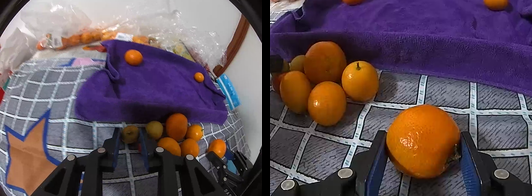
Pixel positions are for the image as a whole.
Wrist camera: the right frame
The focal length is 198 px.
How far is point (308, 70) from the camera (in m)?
0.15
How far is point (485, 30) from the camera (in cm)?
21.3
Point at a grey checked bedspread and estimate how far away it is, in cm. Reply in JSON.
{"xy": [515, 124], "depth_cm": 13.0}
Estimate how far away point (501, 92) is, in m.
0.15
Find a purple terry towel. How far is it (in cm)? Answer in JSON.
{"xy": [436, 22], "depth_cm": 23.0}
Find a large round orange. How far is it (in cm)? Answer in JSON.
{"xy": [423, 141], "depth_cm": 9.6}
